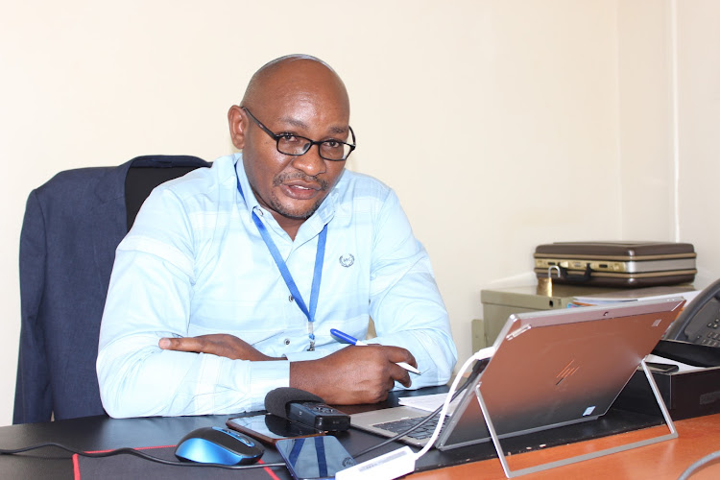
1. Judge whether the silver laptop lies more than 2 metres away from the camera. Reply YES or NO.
NO
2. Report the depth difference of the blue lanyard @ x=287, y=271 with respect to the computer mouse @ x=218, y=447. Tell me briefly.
By about 0.51 metres.
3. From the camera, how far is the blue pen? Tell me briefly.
Approximately 1.50 metres.
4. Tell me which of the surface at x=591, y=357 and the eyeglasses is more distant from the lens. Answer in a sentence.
The eyeglasses are the more distant one.
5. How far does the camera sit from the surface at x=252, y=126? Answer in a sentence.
I'd say 1.65 metres.
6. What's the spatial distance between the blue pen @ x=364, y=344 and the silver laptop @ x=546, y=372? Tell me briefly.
Around 0.40 metres.
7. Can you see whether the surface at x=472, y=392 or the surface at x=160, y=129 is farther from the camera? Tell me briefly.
The surface at x=160, y=129, by depth.
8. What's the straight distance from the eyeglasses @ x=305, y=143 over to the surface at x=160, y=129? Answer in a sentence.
My estimate is 0.51 metres.
